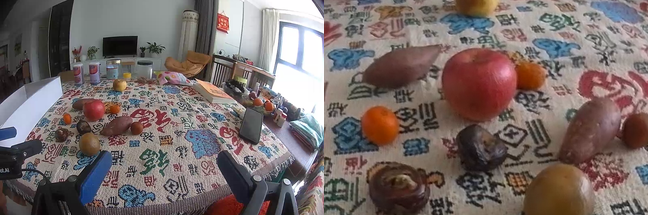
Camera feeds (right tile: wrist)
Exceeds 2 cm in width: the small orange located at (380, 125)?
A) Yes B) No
A) Yes
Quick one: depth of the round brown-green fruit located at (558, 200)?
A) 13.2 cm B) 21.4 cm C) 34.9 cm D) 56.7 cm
B) 21.4 cm
